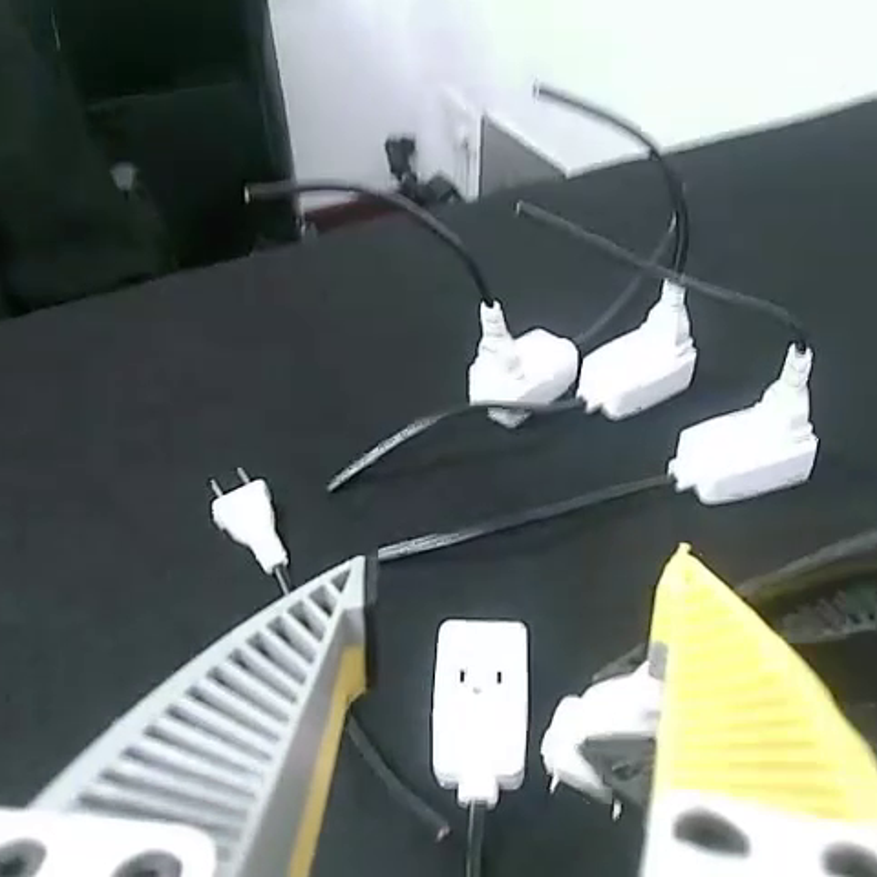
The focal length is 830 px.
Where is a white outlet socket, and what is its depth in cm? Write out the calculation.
Pixel: (479, 704)
Edges: (480, 620), (480, 804)
Span in pixels = 804 - 620 = 184 px
Actual span ~ 5.6 cm
Depth = focal length * actual span / span in pixels = 830 * 5.6 / 184 = 25.3 cm
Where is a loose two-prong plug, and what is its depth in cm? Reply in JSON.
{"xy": [245, 517], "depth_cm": 33.2}
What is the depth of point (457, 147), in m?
1.407
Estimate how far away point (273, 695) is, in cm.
9.6
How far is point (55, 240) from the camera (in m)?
0.523
